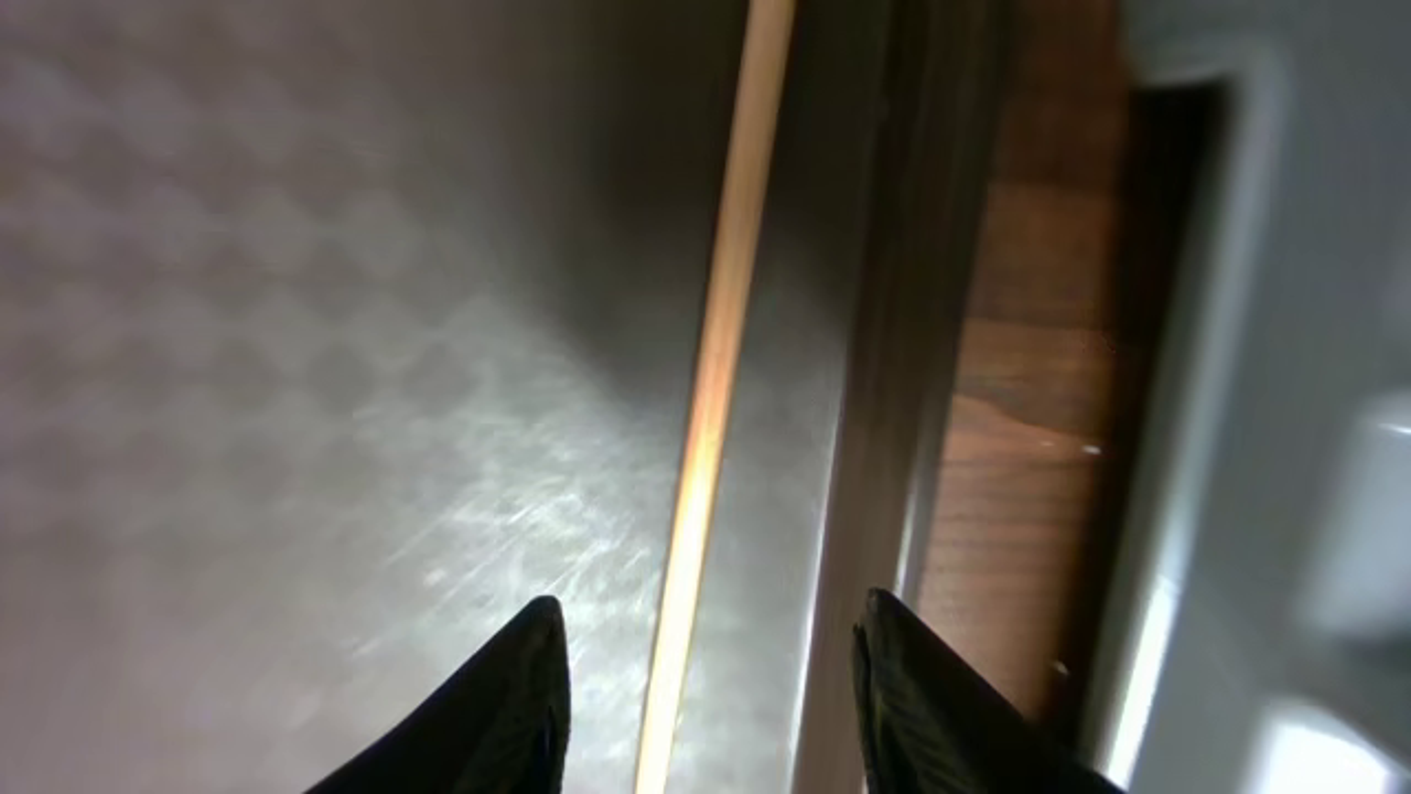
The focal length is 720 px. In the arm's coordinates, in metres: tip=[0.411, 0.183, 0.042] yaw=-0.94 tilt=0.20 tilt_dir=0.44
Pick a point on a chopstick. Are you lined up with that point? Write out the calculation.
Chopstick: pixel (711, 417)
Going straight down, the gripper lands at: (690, 517)
Error right in the image ~ 0.004 m
Error up in the image ~ 0.021 m
Image right, in the arm's axes = (cos(yaw), sin(yaw)) = (cos(-0.94), sin(-0.94)) = (0.590, -0.808)
Image up, in the arm's axes = (-sin(yaw), cos(yaw)) = (0.808, 0.590)
Move = error right * image right + error up * image up = 0.004 * (0.590, -0.808) + 0.021 * (0.808, 0.590) = (0.019, 0.009) m
New position = tip + move = (0.411, 0.183) + (0.019, 0.009) = (0.430, 0.192) m
Length of the move = sqrt(0.019**2 + 0.009**2) = 0.021 m
Lined up (within 0.02 m)? 0.021 >= 0.02, so no
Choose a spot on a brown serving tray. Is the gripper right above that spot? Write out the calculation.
Brown serving tray: pixel (289, 334)
Going straight down, the gripper lands at: (690, 517)
Error right in the image ~ -0.073 m
Error up in the image ~ 0.036 m
Image right, in the arm's axes = (cos(yaw), sin(yaw)) = (cos(-0.94), sin(-0.94)) = (0.590, -0.808)
Image up, in the arm's axes = (-sin(yaw), cos(yaw)) = (0.808, 0.590)
Move = error right * image right + error up * image up = -0.073 * (0.590, -0.808) + 0.036 * (0.808, 0.590) = (-0.014, 0.080) m
New position = tip + move = (0.411, 0.183) + (-0.014, 0.080) = (0.397, 0.263) m
Length of the move = sqrt((-0.014)**2 + 0.080**2) = 0.081 m
Lined up (within 0.02 m)? 0.081 >= 0.02, so no
